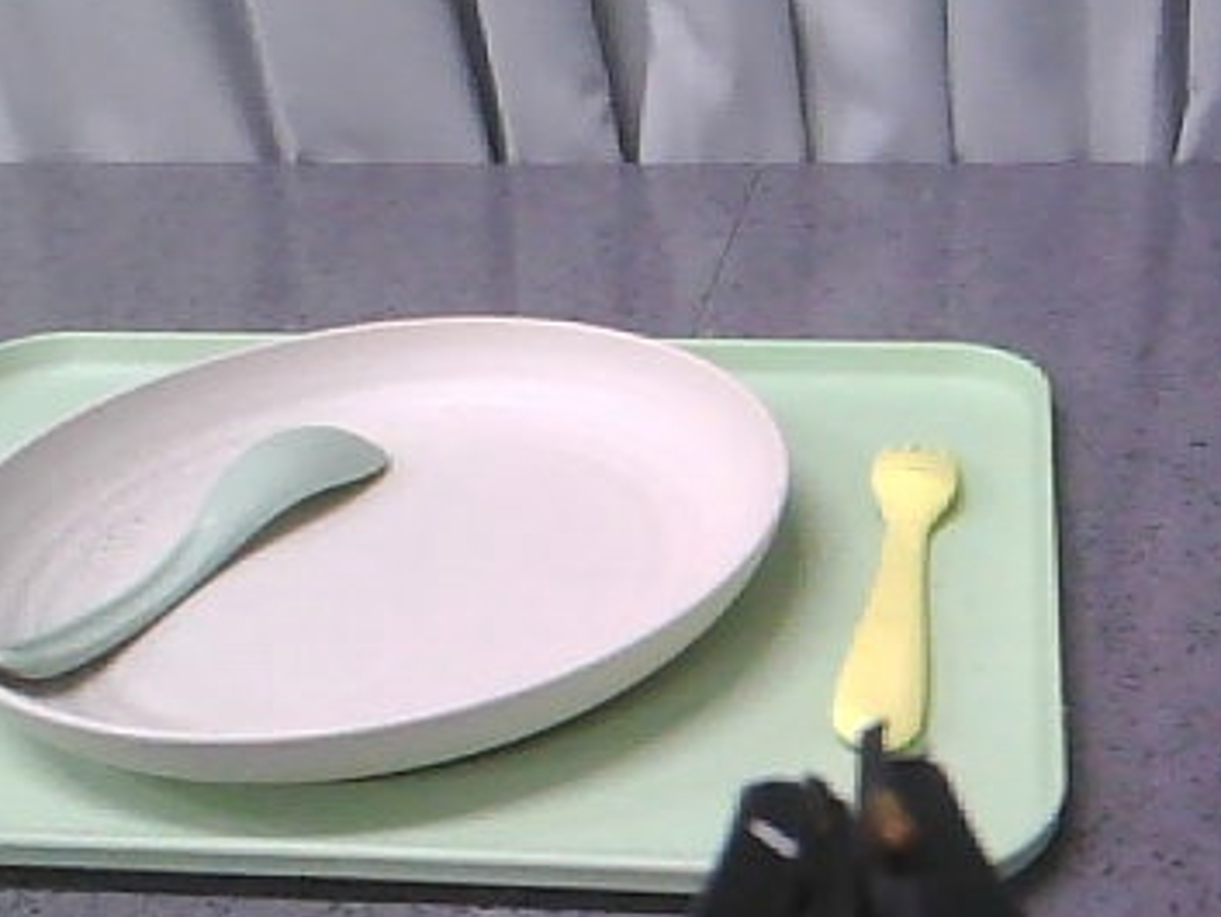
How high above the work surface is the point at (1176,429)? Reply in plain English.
Its height is 0 centimeters.

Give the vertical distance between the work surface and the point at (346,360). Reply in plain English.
Its height is 2 centimeters.

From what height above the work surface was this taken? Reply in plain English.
The camera is at 25 centimeters.

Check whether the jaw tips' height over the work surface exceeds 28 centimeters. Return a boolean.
False.

